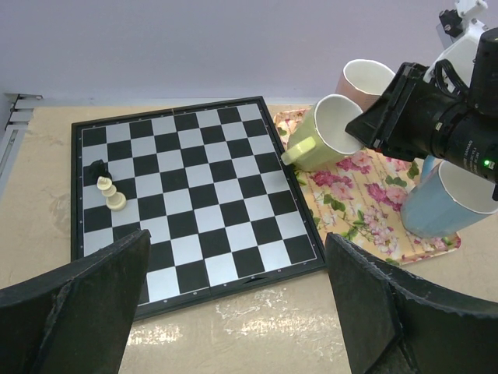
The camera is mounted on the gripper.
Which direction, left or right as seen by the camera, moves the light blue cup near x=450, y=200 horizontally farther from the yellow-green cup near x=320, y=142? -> right
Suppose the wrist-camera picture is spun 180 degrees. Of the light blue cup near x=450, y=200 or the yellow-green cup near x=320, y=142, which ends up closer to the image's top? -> the light blue cup
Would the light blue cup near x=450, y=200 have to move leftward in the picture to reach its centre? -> yes
